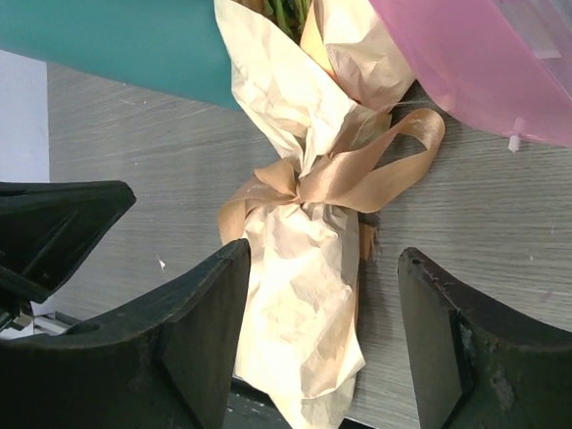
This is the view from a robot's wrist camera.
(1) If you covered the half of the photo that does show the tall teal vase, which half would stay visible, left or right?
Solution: Right.
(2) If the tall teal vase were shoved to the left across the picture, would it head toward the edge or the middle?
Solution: The edge.
